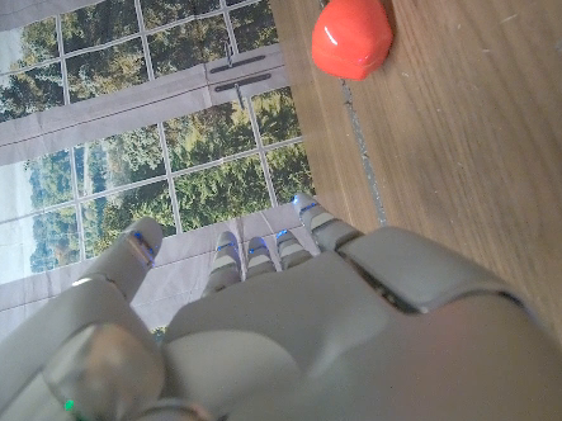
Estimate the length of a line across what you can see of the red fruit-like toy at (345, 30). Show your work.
Real span ~ 5.7 cm
Edge pixels: (318, 19), (390, 48)
Span in the image = sqrt((390 - 318)**2 + (48 - 19)**2) = 78 px
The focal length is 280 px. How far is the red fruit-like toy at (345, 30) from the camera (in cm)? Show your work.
Distance from the camera = focal length * real span / span in the image = 280 * 5.7 / 78 = 20.5 cm
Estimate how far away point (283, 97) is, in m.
0.606
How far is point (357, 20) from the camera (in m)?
0.205
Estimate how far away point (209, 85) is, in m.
0.621
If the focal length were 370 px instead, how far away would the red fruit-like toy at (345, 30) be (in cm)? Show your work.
Distance from the camera = focal length * real span / span in the image = 370 * 5.7 / 78 = 27.0 cm
